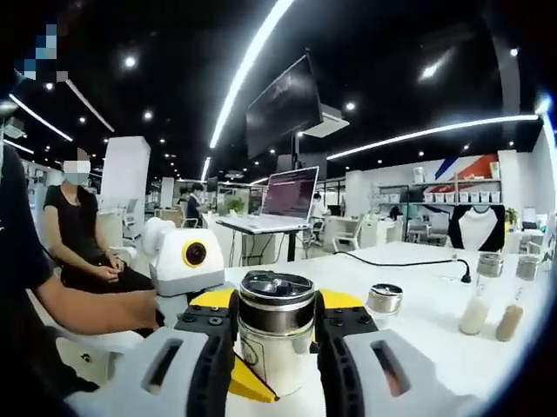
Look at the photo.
The segment joining the bottle at pixel (271, 356) and the point at (254, 295) has a length of 4.5 cm.
Relative to the camera, the small tin at pixel (384, 298) sits at a depth of 16.0 cm.
The camera is separated from the bottle at pixel (271, 356) by 8.5 cm.
